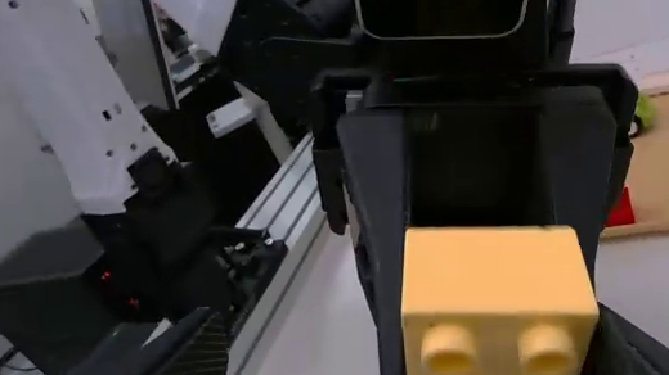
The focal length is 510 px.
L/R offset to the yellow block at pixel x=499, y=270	right: 0.02 m
